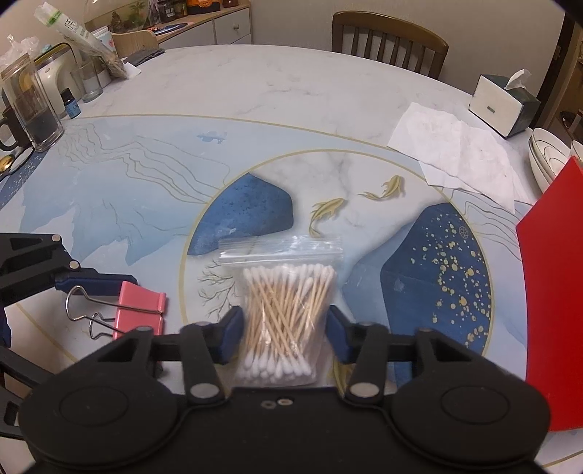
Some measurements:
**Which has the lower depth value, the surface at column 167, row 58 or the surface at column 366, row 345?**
surface at column 366, row 345

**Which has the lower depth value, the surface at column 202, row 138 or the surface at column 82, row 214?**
surface at column 82, row 214

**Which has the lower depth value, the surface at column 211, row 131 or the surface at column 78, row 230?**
surface at column 78, row 230

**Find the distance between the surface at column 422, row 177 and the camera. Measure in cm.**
24

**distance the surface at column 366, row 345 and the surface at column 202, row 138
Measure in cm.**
27

